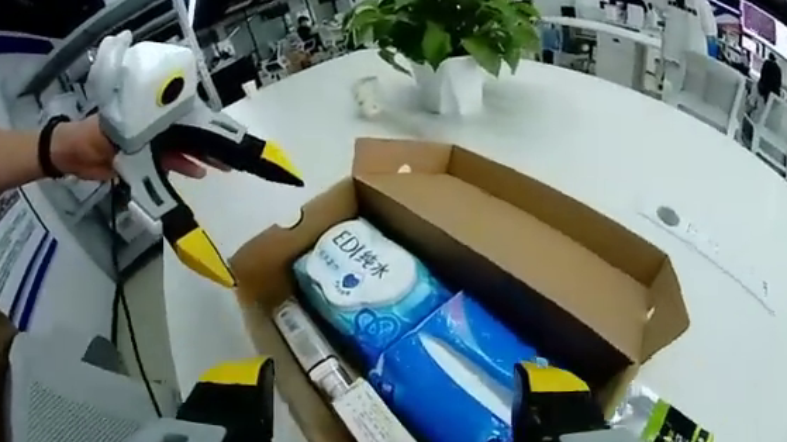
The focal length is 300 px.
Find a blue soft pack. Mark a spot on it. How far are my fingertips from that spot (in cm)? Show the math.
Where the fingertips would meet: pixel (416, 345), depth ≈ 12.8 cm
Blue soft pack: pixel (361, 280), depth ≈ 23.0 cm
Ahead = object depth - fingertip depth = 23.0 - 12.8 = 10.2 cm
Right of the fingertips ≈ -3.5 cm
Down from the fingertips ≈ -1.1 cm
Straight-line distance = sqrt(ahead^2 + right^2 + down^2) = sqrt(10.2^2 + (-3.5)^2 + (-1.1)^2) = 10.8 cm
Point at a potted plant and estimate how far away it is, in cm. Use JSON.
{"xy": [458, 27], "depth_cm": 42.1}
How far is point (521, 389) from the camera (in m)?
0.082
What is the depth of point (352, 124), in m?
0.632
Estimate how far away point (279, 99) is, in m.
1.004
